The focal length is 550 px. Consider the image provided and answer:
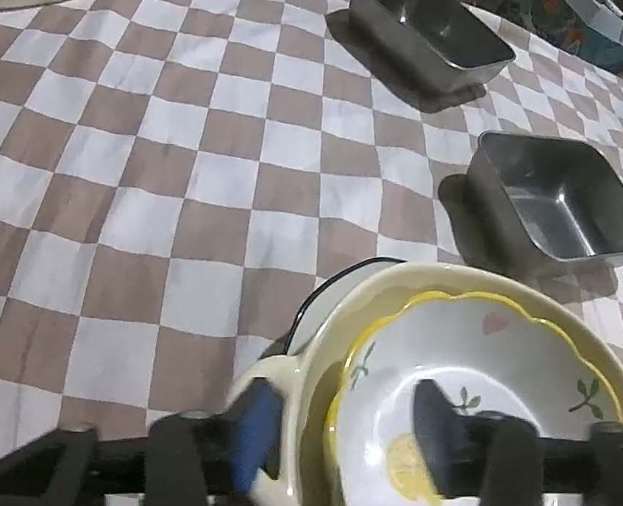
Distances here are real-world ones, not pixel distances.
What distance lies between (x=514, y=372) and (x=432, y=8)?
0.35 metres

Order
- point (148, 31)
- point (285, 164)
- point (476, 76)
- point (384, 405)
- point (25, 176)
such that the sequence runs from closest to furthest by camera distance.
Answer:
point (384, 405)
point (25, 176)
point (285, 164)
point (148, 31)
point (476, 76)

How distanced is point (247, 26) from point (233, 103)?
0.10m

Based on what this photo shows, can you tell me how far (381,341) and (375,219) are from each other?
11.8 cm

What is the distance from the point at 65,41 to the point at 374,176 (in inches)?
9.13

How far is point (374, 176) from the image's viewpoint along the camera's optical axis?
0.34 m

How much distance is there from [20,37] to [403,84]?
290mm

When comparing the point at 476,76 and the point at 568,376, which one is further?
the point at 476,76

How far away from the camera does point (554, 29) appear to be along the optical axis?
83.1 cm

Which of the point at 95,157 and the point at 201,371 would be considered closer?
the point at 201,371

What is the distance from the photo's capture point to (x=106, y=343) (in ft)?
0.76

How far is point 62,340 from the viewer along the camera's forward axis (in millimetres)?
225

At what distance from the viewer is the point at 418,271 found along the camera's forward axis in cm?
22.0

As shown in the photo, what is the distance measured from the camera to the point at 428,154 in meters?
0.37

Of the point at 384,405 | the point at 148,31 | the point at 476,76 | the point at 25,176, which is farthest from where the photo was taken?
the point at 476,76

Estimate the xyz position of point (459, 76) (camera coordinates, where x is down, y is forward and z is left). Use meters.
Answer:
(-0.132, 0.382, -0.108)

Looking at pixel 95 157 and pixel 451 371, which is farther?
pixel 95 157

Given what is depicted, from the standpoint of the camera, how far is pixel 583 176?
38.2cm

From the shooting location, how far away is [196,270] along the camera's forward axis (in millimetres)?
265

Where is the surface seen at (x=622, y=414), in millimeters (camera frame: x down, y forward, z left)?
(74, 215, -142)

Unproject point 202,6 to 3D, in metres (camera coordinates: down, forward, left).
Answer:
(-0.196, 0.400, 0.088)

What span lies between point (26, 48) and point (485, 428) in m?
0.36

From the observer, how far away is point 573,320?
0.23 meters
